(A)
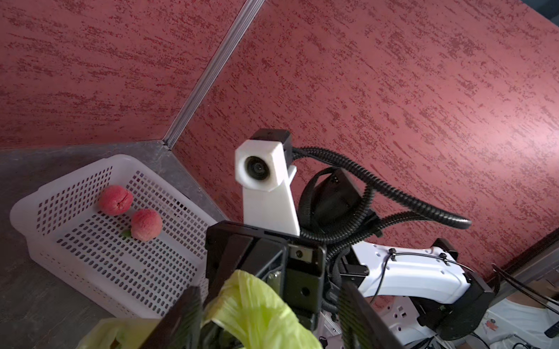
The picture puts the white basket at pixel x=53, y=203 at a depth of three hundred ninety-five millimetres.
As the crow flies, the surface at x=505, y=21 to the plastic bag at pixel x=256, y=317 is eight hundred twenty-eight millimetres.
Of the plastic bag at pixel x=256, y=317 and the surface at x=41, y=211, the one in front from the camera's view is the plastic bag at pixel x=256, y=317.
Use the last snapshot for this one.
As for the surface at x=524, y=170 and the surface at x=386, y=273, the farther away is the surface at x=524, y=170.
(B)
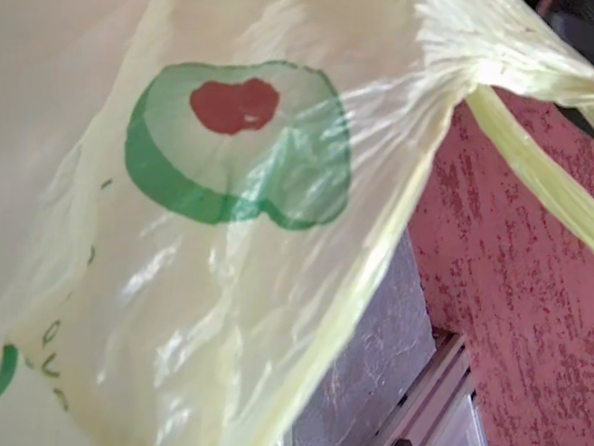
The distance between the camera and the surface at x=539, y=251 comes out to seven hundred sixty-one millimetres.
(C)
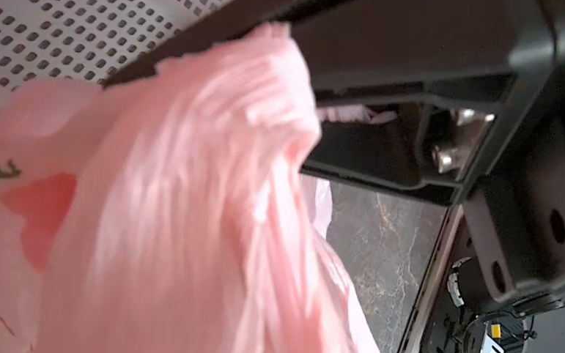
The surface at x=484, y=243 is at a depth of one hundred twelve millimetres.
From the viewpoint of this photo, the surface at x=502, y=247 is one hundred four millimetres away.
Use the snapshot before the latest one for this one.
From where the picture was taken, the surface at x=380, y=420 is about six hundred twenty-three millimetres away.
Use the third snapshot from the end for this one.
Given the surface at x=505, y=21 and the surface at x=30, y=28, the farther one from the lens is the surface at x=505, y=21.
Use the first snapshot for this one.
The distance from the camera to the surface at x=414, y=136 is six hundred eighty-two millimetres.
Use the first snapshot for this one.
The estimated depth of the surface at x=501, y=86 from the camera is six hundred six millimetres.
